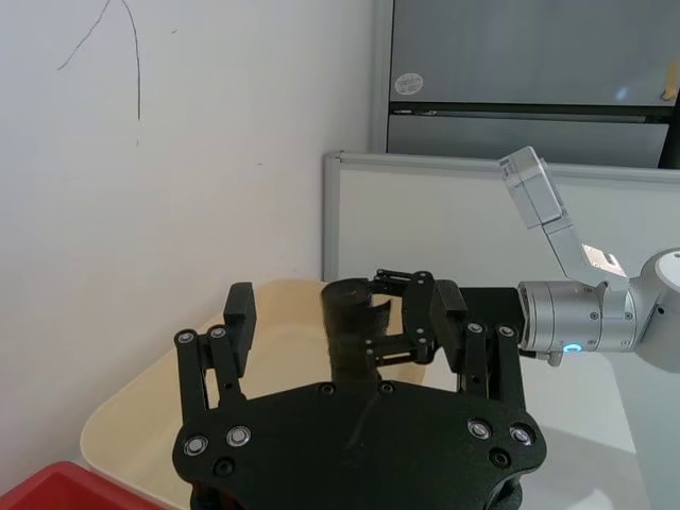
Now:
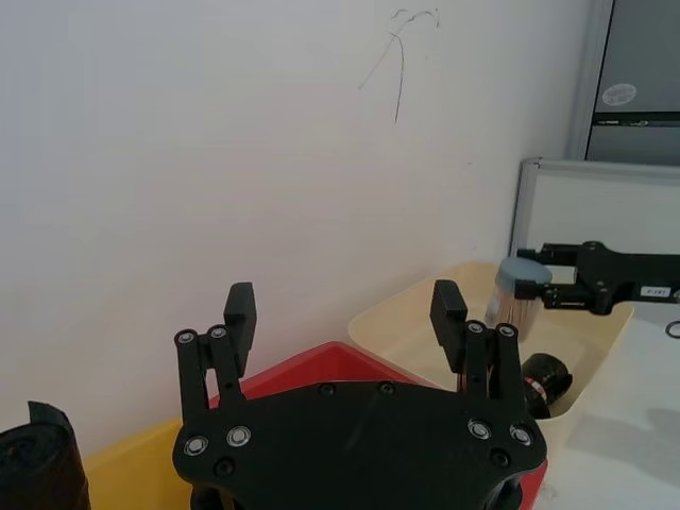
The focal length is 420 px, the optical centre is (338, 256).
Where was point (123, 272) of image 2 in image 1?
out of view
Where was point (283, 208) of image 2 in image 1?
out of view
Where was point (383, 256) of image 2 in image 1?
[154, 297]
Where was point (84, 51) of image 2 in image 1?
out of view
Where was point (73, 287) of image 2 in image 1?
out of view
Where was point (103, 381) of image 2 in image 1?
out of view
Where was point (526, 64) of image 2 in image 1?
[314, 47]
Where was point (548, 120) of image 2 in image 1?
[347, 110]
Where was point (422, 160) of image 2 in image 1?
[193, 166]
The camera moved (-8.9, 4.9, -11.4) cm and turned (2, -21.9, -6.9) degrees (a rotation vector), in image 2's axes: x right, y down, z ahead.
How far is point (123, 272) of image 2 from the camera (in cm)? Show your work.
In image 1: out of view, so can't triangulate
Depth ≈ 34.9 cm
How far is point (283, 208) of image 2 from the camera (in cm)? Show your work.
In image 1: out of view, so can't triangulate
Depth ≈ 46.4 cm
